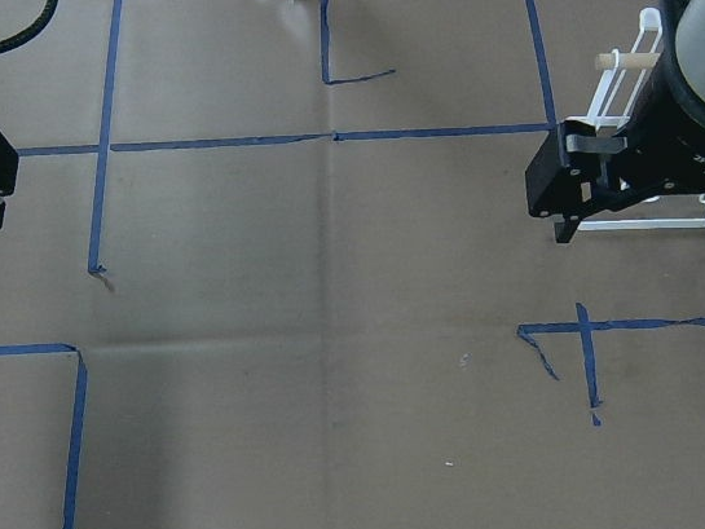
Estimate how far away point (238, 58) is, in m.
1.039
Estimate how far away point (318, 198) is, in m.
0.951
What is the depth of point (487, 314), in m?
0.886
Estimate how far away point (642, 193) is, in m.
0.468
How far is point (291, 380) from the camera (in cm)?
86.5
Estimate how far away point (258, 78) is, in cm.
102.7
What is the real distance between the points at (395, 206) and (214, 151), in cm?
20.9
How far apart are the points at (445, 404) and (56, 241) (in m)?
0.438
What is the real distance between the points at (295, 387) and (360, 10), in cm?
47.4
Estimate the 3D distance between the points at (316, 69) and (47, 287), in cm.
39.0
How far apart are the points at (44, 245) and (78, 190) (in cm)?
7.3
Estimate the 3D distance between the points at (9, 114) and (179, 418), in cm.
42.8
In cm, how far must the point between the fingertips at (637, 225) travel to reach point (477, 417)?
32.7
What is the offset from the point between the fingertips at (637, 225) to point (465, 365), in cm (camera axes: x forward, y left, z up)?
31.7, 5.0, -9.0
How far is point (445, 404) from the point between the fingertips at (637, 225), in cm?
33.5
